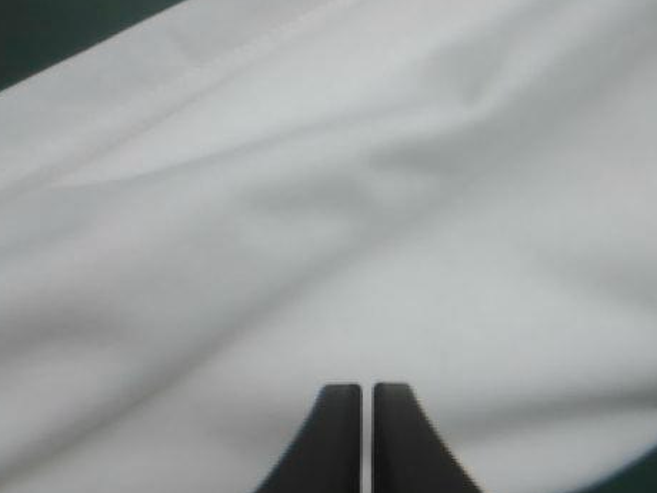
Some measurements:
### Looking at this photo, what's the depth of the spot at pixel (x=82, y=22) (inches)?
6.5 in

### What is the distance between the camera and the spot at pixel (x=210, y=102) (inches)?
6.6 in

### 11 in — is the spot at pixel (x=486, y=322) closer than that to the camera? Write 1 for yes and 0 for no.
1

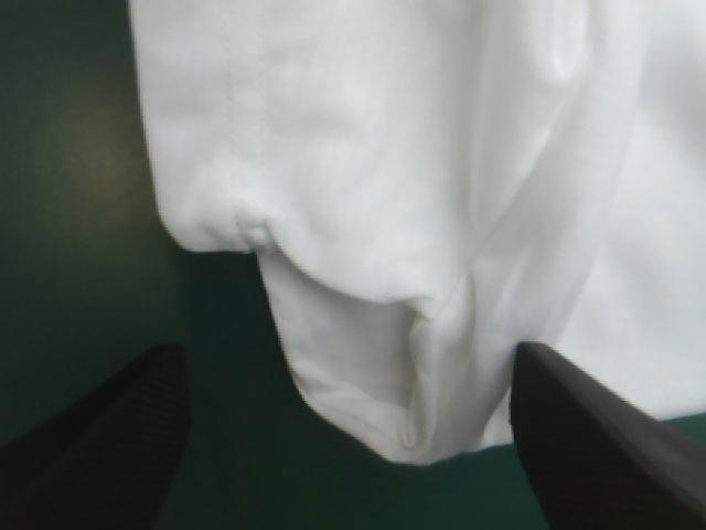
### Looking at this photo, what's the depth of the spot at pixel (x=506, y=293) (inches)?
4.8 in

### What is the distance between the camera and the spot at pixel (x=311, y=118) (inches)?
4.5 in

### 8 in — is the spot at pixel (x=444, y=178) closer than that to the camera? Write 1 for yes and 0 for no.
1

